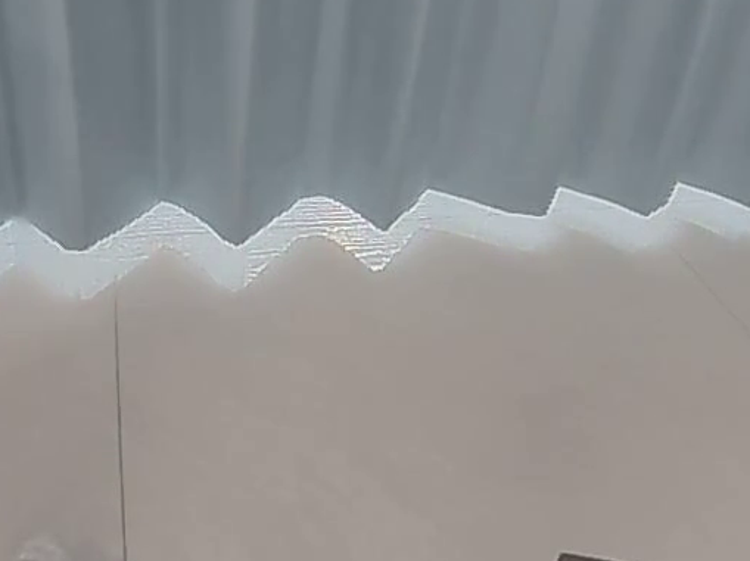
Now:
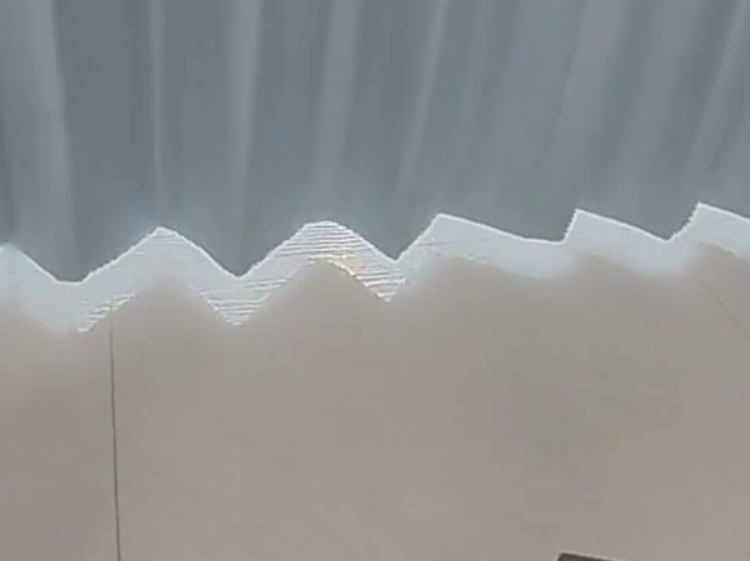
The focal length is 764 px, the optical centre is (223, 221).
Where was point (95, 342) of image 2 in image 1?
[100, 306]
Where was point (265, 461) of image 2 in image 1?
[261, 414]
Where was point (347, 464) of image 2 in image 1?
[337, 417]
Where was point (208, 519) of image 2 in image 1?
[206, 465]
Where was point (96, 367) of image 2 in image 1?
[102, 329]
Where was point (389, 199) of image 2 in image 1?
[378, 174]
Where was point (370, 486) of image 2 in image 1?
[359, 437]
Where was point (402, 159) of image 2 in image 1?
[390, 137]
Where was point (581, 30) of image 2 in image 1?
[559, 14]
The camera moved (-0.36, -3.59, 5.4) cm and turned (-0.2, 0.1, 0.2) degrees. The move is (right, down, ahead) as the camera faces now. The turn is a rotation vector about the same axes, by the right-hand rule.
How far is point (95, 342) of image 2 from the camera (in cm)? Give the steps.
Same point in image 1: (100, 306)
Lens distortion: small
Without the rotation = (100, 306) rotated by (0.2, -0.1, -0.2) degrees = (99, 304)
Disparity in y = 304 - 342 = -38 px
Pixels from centre = 304 - 221 = 83 px
Depth = (focal length * move down - pixels from centre * move ahead) / disparity = (764 * (-3.59) - 83 * 5.4) / (-38) = (-2742.76 - 448.2) / (-38) = -3190.96 / (-38) = 84.0 cm
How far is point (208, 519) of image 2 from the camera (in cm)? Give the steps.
Same point in image 1: (206, 465)
Lens distortion: too large to triangulate
Depth: about 65.7 cm
